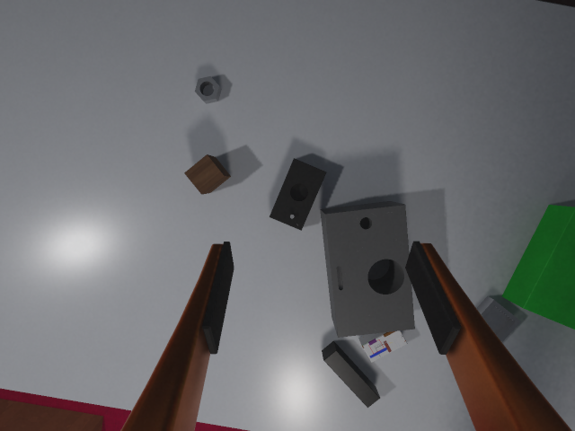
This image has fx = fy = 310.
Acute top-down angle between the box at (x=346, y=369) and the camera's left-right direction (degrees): 48°
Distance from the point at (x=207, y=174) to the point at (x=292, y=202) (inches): 4.0 in
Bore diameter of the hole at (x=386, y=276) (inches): 1.6 in
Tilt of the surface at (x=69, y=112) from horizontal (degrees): 0°
